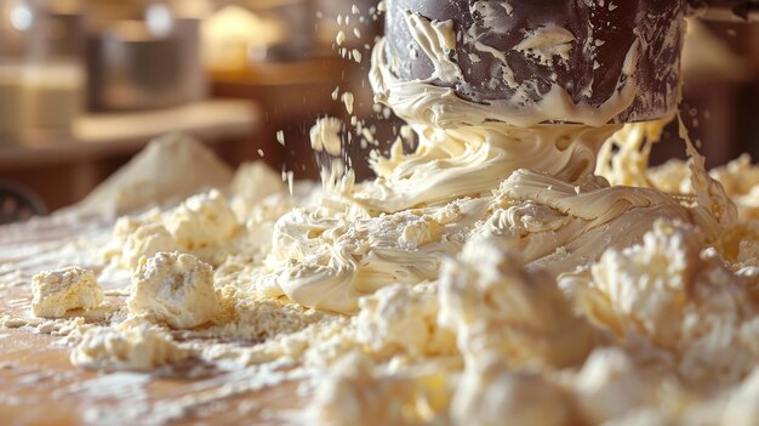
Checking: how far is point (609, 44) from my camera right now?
27.3in
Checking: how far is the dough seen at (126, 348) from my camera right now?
25.3in
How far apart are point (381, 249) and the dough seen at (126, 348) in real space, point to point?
4.8in
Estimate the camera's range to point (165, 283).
26.7in
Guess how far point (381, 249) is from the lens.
27.2in
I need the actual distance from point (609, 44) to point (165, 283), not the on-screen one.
8.8in
